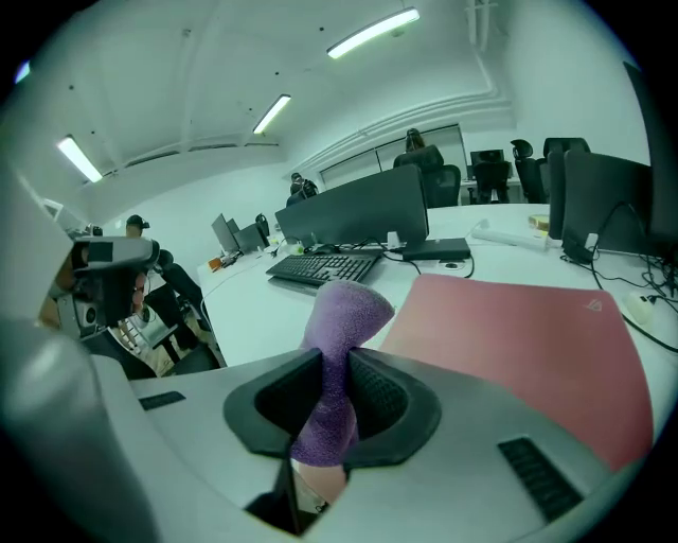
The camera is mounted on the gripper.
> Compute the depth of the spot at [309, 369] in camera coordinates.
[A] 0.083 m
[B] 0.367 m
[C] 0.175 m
A
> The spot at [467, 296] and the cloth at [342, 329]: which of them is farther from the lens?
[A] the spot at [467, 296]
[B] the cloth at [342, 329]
A
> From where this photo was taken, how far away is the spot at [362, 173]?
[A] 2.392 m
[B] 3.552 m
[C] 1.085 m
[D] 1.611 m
B
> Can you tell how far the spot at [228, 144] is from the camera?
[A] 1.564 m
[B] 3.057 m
B
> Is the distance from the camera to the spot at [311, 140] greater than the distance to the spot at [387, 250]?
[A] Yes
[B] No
A
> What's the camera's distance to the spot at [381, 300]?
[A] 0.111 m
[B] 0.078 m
A
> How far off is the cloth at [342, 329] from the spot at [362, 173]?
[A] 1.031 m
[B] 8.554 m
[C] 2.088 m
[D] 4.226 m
D
